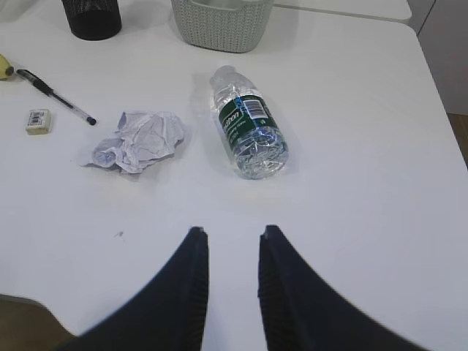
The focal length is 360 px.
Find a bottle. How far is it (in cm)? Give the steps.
Pixel: (248, 124)
Edges: (222, 133), (269, 111)
Size in the image = √((269 - 222)² + (133 - 111)²) = 52 px
Real size ≈ 6.1 cm
Depth = focal length × real size / size in the image = 360 × 6.1 / 52 = 42.2 cm
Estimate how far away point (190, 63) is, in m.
0.547
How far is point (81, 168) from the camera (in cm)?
41.1
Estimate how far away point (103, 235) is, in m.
0.362
